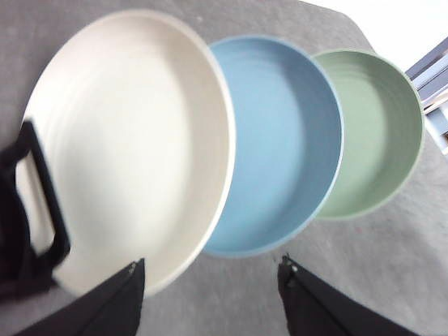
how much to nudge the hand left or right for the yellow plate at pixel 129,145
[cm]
left 6.8 centimetres

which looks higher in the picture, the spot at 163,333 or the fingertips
the fingertips

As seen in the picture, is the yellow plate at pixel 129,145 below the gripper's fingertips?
no

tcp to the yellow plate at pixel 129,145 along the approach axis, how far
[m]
0.186 metres

